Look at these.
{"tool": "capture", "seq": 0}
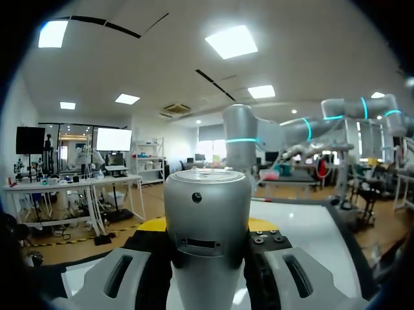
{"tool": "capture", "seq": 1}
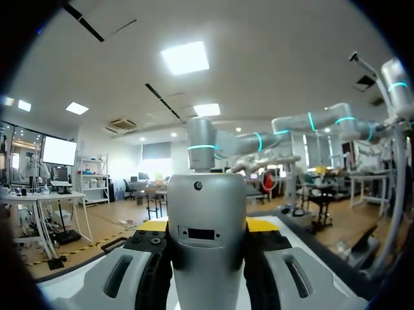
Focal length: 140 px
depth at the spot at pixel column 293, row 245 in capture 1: 0.31 m
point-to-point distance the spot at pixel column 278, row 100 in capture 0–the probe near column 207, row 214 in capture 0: 4.18 m
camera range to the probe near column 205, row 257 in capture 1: 0.07 m
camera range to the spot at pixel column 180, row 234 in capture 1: 0.07 m
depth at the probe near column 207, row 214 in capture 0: 0.07 m
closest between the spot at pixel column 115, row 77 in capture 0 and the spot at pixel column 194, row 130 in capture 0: the spot at pixel column 115, row 77 in capture 0
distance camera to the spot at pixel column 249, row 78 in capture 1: 2.10 m
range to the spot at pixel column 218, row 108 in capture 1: 3.26 m
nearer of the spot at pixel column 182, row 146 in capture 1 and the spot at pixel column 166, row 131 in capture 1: the spot at pixel column 166, row 131 in capture 1
